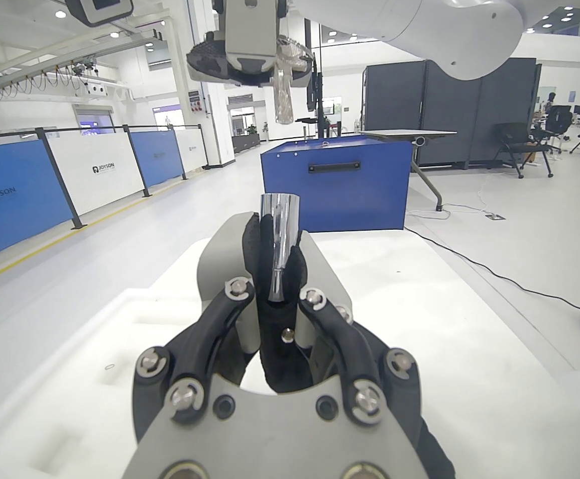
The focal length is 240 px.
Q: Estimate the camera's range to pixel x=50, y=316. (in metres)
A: Somewhere near 1.322 metres.
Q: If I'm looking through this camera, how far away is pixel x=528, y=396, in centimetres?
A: The depth is 23.2 centimetres.
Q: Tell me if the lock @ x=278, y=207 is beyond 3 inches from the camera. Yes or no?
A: yes
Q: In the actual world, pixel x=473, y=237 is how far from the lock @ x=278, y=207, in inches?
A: roughly 89.9 inches
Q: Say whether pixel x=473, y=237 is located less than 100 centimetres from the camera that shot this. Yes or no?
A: no
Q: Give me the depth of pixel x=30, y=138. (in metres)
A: Roughly 2.517 metres from the viewpoint.
